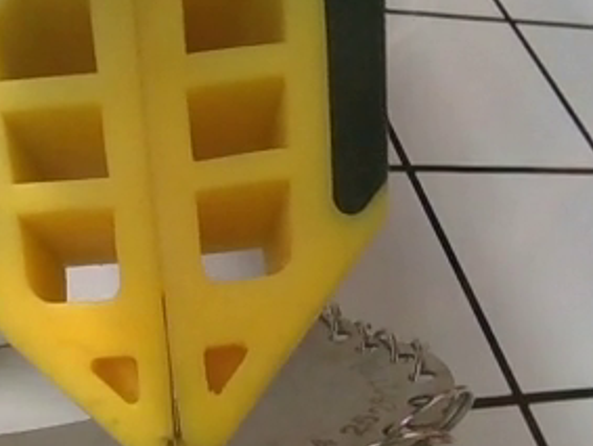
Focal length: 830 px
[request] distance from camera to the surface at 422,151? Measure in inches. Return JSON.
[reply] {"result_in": 13.5}
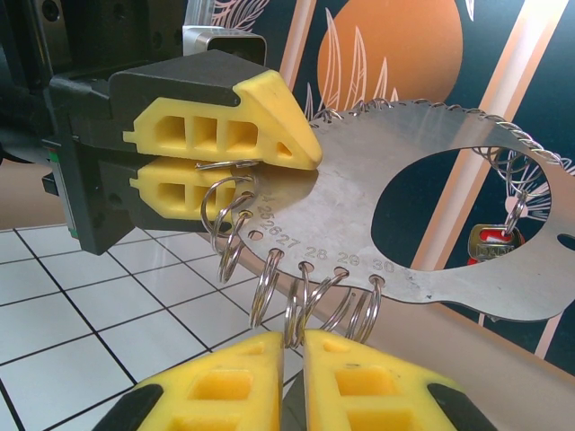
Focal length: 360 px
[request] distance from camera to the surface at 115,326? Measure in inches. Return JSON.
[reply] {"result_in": 17.9}
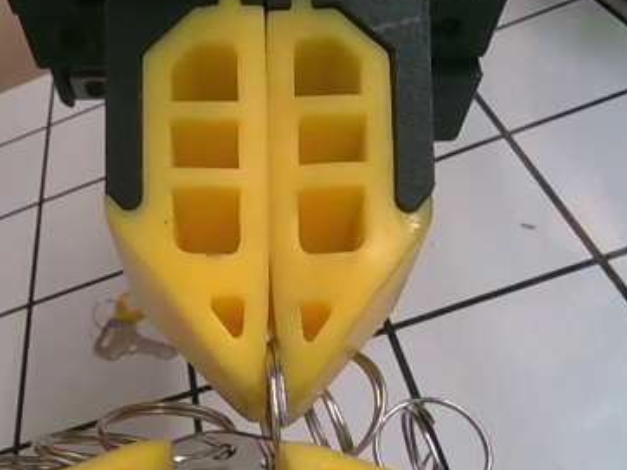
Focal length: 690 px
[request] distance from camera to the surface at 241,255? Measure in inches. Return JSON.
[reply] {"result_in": 4.1}
